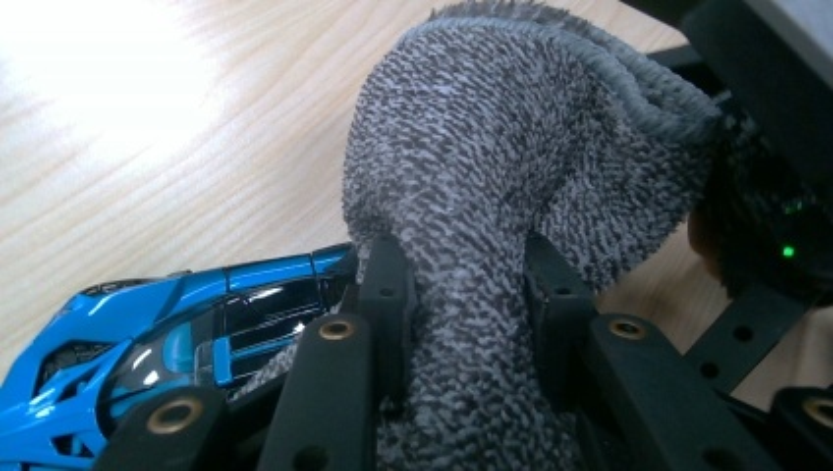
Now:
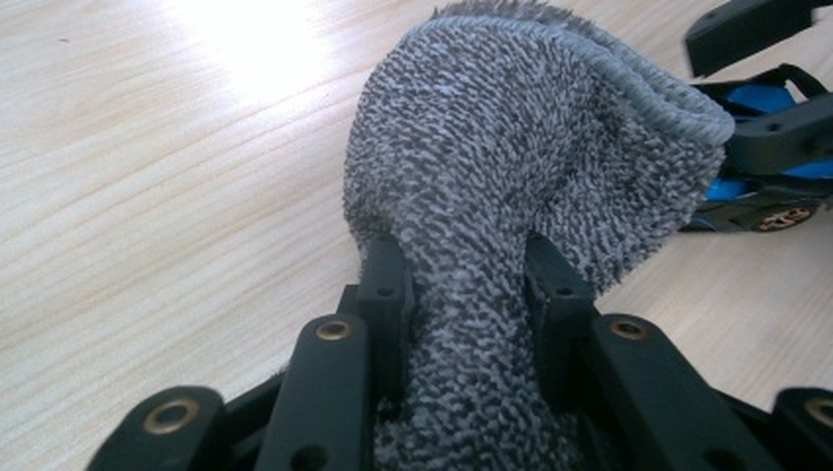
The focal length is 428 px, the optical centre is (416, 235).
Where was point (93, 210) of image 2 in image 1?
out of view
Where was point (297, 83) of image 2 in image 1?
out of view
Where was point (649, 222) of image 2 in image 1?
moved
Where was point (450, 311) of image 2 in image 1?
moved
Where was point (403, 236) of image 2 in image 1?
moved
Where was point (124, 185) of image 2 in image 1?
out of view
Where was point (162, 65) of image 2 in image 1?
out of view
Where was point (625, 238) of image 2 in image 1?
moved
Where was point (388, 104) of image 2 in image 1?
moved
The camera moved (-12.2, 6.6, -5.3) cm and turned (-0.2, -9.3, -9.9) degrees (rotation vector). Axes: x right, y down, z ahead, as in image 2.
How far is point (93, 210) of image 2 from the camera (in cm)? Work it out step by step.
Same point in image 1: out of view, so can't triangulate
Estimated depth ≈ 16.5 cm
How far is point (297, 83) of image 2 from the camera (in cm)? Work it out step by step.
Same point in image 1: out of view, so can't triangulate
Estimated depth ≈ 20.8 cm
